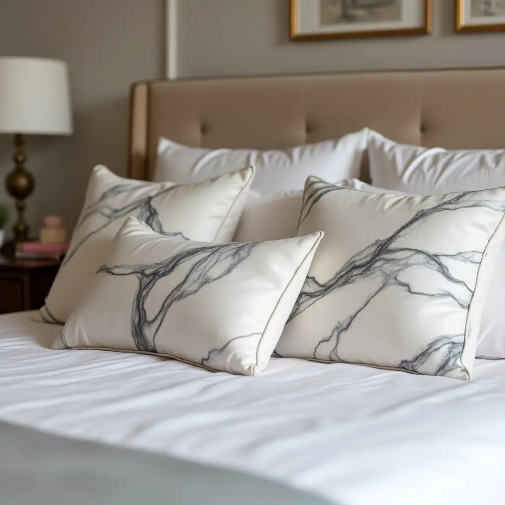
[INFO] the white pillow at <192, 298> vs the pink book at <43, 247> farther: the pink book
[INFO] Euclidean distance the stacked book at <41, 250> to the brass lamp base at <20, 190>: 31.2 cm
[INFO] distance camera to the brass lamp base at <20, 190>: 387.2 cm
